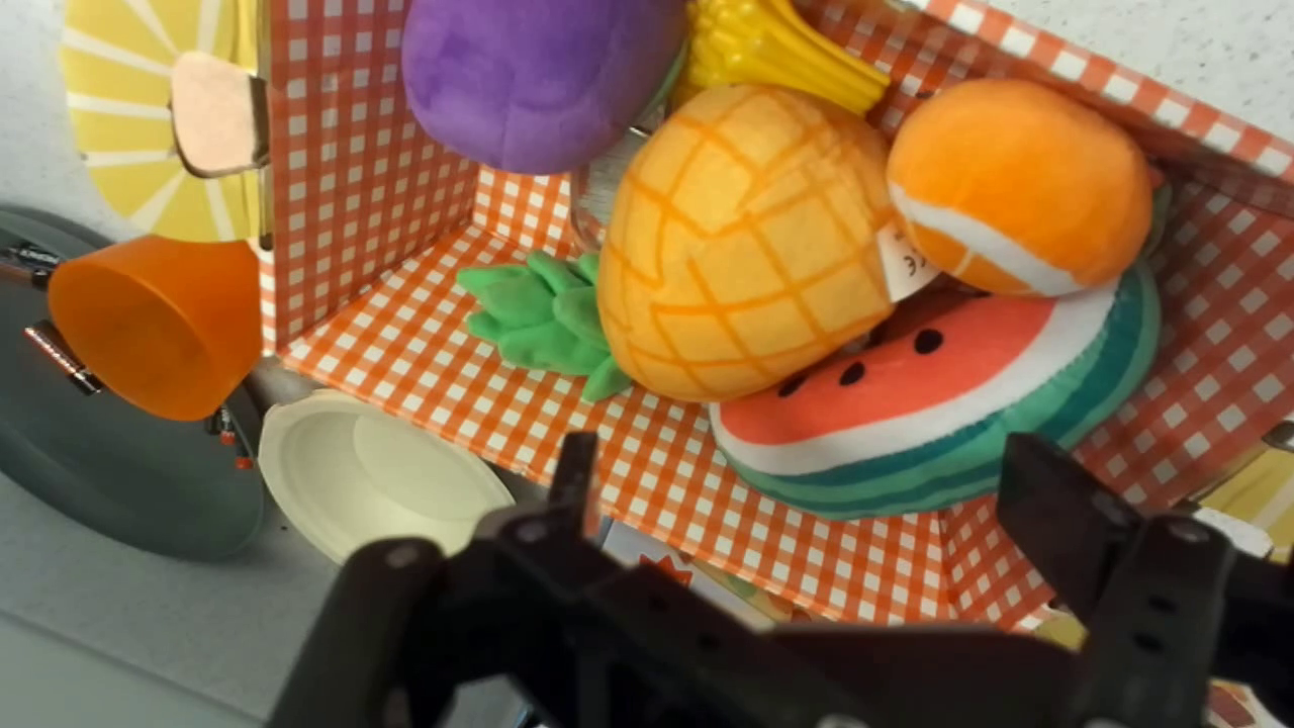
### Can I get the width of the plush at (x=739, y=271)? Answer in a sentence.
Edge to edge, the plush at (x=739, y=271) spans 0.070 meters.

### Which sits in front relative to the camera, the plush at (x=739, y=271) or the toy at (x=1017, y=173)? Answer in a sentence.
Between the plush at (x=739, y=271) and the toy at (x=1017, y=173), the one that comes first in depth is the toy.

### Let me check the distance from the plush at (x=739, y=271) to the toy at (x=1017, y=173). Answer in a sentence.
Taking depth into account, the plush at (x=739, y=271) and the toy at (x=1017, y=173) are 0.063 meters apart.

